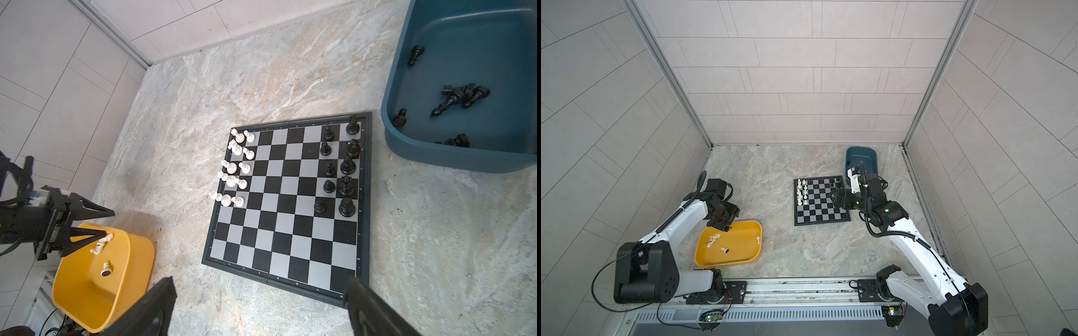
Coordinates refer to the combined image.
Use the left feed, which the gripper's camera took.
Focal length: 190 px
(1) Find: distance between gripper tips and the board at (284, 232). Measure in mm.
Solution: 191
